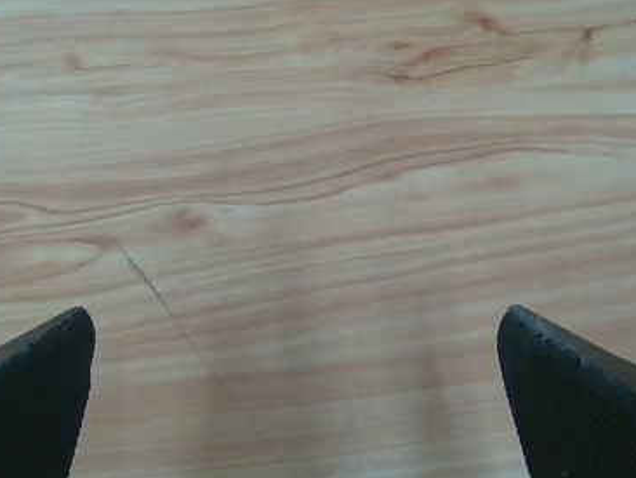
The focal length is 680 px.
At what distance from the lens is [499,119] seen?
0.246m

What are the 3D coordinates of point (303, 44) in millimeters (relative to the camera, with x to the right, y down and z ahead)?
(-6, -74, 258)

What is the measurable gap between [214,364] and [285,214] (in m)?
0.055

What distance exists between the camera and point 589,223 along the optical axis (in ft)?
0.750

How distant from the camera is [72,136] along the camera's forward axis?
23.8 cm

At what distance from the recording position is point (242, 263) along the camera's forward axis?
21.8cm

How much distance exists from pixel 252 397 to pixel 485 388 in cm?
7.0

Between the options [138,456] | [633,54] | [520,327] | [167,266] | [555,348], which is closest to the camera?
[555,348]

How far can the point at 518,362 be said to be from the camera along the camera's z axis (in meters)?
0.145

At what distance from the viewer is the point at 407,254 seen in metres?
0.221

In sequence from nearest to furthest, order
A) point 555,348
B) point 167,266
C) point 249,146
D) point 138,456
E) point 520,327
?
point 555,348
point 520,327
point 138,456
point 167,266
point 249,146

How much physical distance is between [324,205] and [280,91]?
50 millimetres

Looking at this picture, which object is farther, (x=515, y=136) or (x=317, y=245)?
(x=515, y=136)

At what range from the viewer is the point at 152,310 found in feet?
0.691

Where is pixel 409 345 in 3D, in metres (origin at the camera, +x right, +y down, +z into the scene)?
(0.028, 0.033, 0.208)

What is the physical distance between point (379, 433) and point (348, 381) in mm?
18

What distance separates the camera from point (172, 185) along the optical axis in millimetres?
230

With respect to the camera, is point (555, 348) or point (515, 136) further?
point (515, 136)

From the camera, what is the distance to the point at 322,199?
229 mm

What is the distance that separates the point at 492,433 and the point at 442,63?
0.449 feet

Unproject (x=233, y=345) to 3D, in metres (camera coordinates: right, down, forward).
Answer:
(-0.026, 0.033, 0.207)

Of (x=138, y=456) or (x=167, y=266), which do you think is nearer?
(x=138, y=456)

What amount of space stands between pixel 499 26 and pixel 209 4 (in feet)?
0.376
